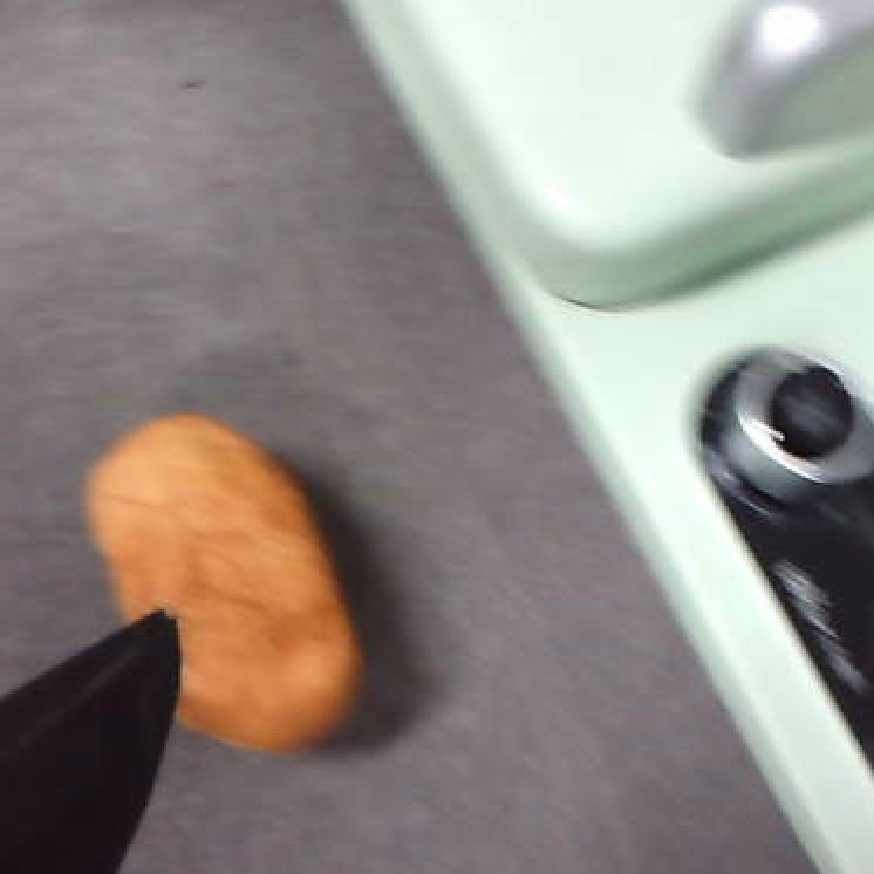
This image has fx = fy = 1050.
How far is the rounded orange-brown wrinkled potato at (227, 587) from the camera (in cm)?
26.6
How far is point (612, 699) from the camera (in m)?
0.298
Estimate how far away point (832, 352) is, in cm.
28.4
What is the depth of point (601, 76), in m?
0.272
